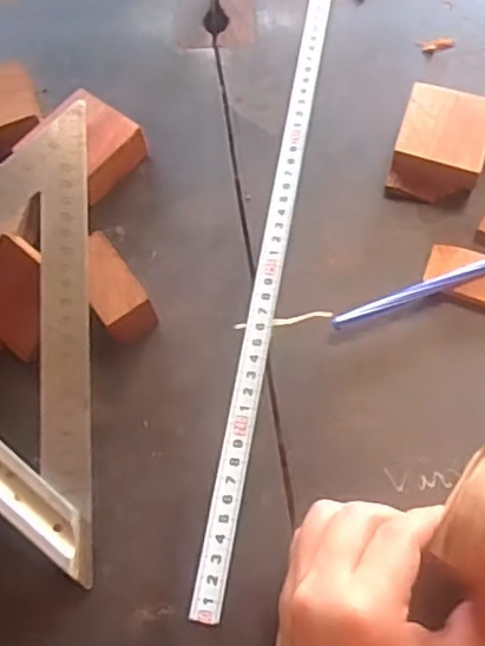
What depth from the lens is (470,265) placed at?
411 millimetres

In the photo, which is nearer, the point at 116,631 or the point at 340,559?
the point at 340,559

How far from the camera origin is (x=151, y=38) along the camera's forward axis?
0.52 metres

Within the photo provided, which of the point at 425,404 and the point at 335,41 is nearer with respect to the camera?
the point at 425,404

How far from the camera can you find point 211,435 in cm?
39.5

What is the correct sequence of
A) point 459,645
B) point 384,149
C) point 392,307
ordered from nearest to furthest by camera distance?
1. point 459,645
2. point 392,307
3. point 384,149

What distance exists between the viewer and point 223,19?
517mm

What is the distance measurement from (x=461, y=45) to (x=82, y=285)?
319mm

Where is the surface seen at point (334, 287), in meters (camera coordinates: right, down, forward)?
(0.056, -0.022, 0.429)

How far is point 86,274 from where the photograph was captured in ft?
1.32

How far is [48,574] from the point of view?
36.8 centimetres

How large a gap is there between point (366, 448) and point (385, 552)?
0.08 meters

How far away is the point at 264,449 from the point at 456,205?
19.8 centimetres

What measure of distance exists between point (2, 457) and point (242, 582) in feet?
0.45

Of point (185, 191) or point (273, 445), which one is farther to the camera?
point (185, 191)

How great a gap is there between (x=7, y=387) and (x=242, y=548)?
0.529 ft

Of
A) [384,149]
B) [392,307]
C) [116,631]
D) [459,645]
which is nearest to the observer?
[459,645]

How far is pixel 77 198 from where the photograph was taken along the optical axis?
40.6 cm

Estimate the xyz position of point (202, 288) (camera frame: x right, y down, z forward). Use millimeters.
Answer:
(-24, -22, 430)

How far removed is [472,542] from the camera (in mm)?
290

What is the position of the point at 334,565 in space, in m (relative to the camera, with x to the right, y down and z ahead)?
(0.040, 0.105, 0.313)

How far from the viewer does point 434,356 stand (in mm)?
404

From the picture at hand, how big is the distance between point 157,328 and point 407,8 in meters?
0.30
